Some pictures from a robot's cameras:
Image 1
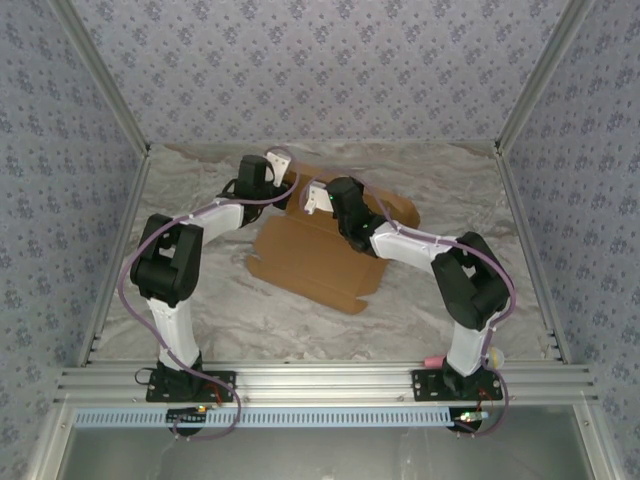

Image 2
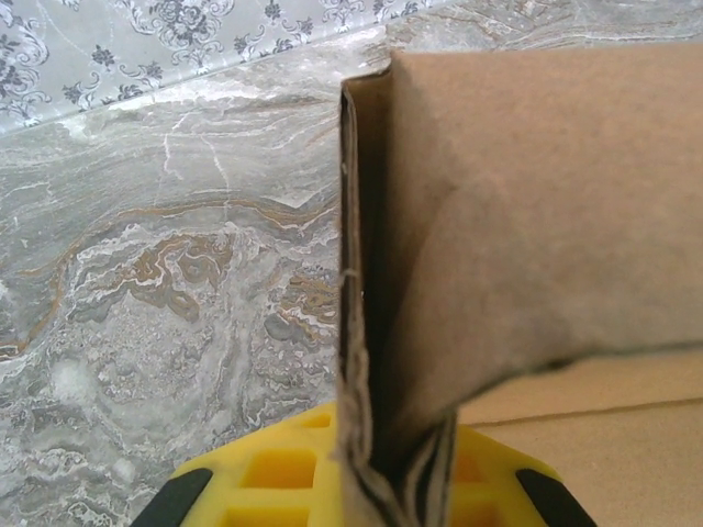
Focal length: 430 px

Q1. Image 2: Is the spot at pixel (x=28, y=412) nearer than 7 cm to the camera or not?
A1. Nope.

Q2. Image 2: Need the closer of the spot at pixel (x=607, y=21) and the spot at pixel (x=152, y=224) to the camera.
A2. The spot at pixel (x=152, y=224).

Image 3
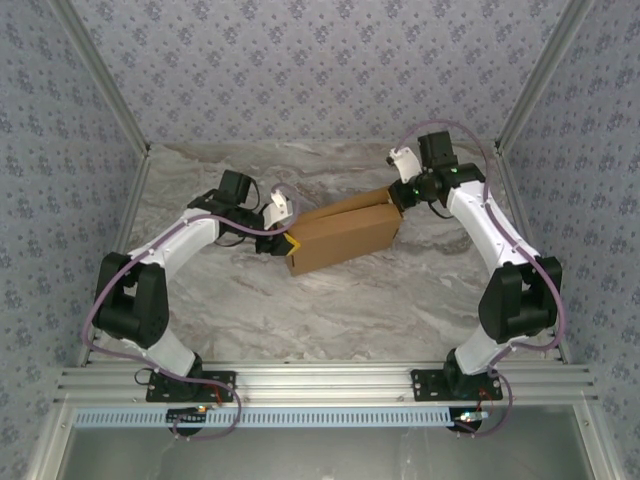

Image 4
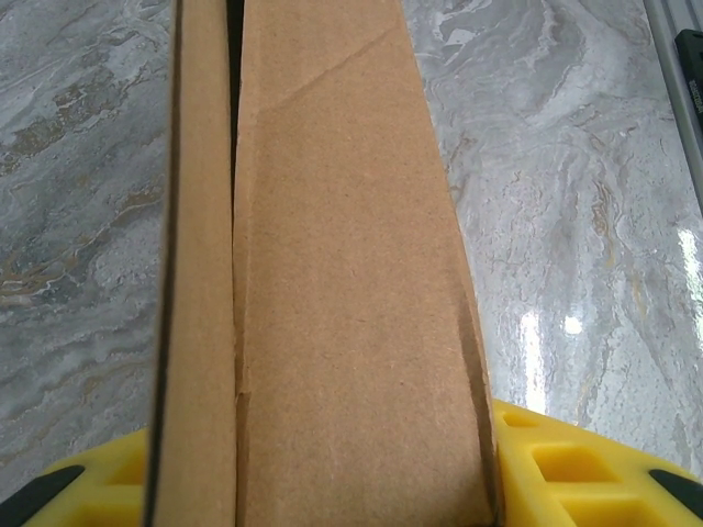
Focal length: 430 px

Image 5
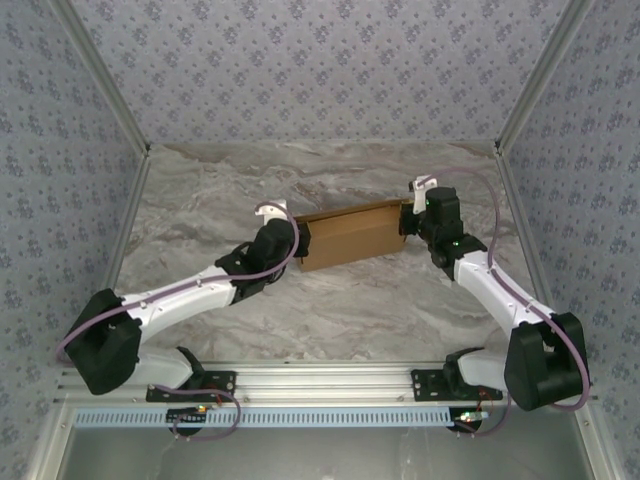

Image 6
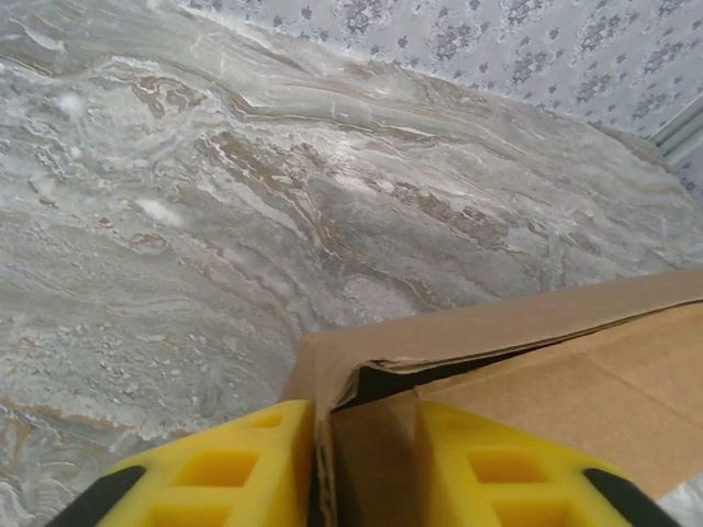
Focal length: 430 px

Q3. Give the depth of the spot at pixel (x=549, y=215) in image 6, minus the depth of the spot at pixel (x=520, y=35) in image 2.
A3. 12.8 cm.

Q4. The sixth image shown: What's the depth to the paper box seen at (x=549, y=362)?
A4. Roughly 12.4 cm.

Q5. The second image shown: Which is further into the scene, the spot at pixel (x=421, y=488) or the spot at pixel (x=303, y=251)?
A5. The spot at pixel (x=303, y=251).

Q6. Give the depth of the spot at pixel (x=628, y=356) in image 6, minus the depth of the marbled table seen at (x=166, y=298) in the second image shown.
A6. -7.2 cm.

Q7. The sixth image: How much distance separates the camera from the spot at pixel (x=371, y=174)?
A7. Roughly 38.6 cm.

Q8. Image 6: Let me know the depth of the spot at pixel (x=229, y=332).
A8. Roughly 26.4 cm.

